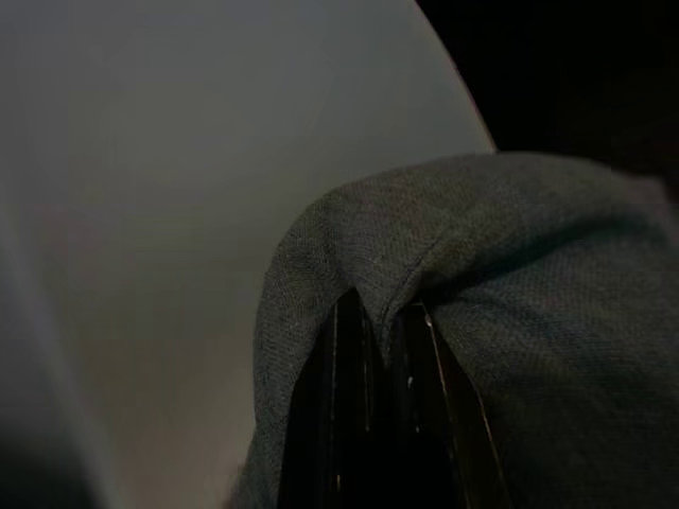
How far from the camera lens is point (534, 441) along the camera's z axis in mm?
89

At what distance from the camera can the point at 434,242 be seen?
9.1cm

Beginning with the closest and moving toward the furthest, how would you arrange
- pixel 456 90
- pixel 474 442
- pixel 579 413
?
pixel 474 442 → pixel 579 413 → pixel 456 90

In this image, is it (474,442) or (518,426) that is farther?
(518,426)

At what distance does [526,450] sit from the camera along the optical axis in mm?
89

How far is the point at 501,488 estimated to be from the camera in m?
0.06

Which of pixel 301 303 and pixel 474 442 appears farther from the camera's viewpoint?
pixel 301 303

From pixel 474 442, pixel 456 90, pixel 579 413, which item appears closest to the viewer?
pixel 474 442

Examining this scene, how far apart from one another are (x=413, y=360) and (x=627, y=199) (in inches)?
3.05

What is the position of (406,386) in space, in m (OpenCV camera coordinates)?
(0.011, 0.023, 0.075)

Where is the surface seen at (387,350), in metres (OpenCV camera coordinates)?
(0.009, 0.020, 0.088)

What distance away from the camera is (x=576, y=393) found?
3.62 inches

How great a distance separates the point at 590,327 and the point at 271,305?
73 millimetres

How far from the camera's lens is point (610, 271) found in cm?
10.0

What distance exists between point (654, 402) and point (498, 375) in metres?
0.03

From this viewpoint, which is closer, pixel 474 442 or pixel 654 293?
pixel 474 442

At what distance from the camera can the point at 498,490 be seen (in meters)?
0.06

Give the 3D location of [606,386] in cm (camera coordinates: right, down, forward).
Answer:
(5.6, 2.9, 9.2)

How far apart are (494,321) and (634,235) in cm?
4.3

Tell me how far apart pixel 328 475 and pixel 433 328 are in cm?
3.5

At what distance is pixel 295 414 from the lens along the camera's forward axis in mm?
72

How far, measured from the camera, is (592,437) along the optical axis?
0.09 metres

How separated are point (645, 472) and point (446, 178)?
0.07 m
